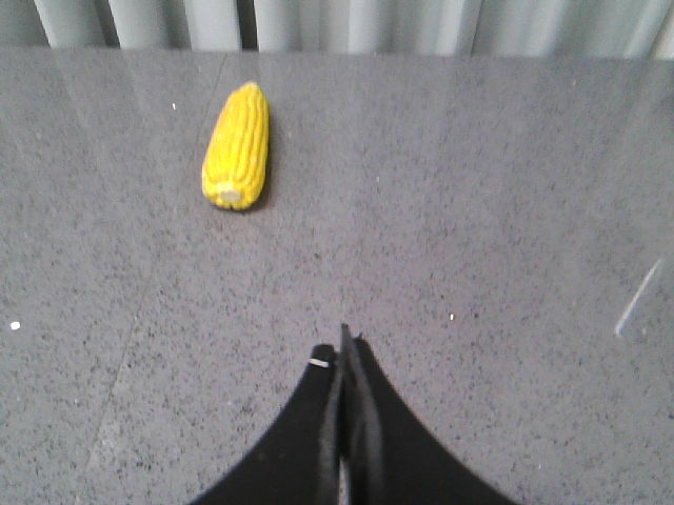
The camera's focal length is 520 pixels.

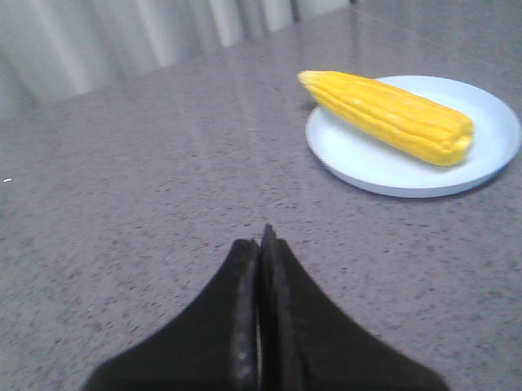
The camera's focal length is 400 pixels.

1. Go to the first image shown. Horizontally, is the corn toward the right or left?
Left.
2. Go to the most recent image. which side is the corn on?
Right.
